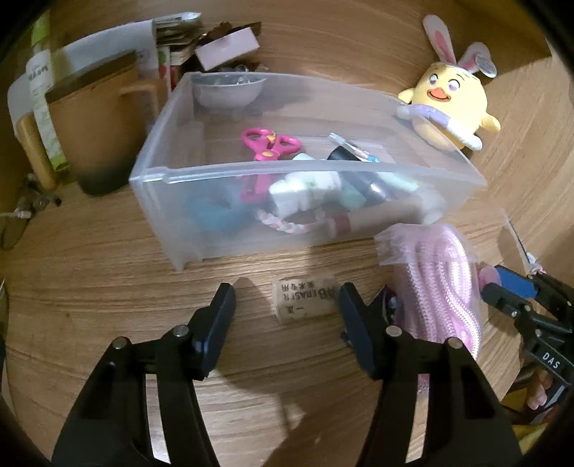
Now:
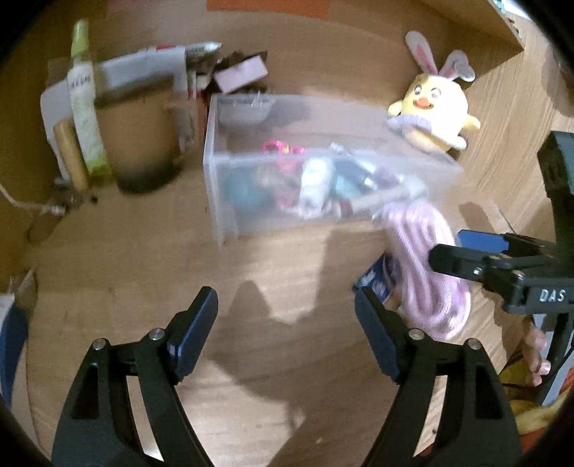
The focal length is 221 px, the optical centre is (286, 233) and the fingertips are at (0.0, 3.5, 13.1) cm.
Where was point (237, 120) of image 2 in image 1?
[219, 101]
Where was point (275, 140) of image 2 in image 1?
[262, 126]
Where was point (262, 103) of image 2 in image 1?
[250, 83]
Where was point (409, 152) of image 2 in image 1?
[420, 148]
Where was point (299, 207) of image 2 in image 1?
[282, 222]
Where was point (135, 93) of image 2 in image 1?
[85, 80]
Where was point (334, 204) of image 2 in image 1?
[327, 220]
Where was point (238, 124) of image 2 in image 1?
[220, 106]
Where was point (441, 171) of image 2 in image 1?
[461, 183]
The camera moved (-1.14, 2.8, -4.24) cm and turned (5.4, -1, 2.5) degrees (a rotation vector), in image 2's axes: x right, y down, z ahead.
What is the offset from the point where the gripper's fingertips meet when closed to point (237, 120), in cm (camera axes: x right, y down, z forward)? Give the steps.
Same point in image 1: (219, 101)
Lens distortion: too large to triangulate
Estimated depth ≈ 24.4 cm
Right of the camera ≈ -6.2 cm
Down from the camera ≈ -13.9 cm
From the fingertips = (right, down, depth) - fingertips = (-6.2, -13.9, 24.4) - (0.0, 3.5, 13.1) = (-6.2, -17.4, 11.3) cm
Between the fingers? no
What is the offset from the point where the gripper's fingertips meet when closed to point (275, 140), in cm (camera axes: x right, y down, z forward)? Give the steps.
Same point in image 1: (262, 126)
Lens distortion: too large to triangulate
Estimated depth ≈ 28.0 cm
Right of the camera ≈ -1.6 cm
Down from the camera ≈ -12.5 cm
From the fingertips = (right, down, depth) - fingertips = (-1.6, -12.5, 28.0) - (0.0, 3.5, 13.1) = (-1.6, -16.0, 14.9) cm
Between the fingers? no
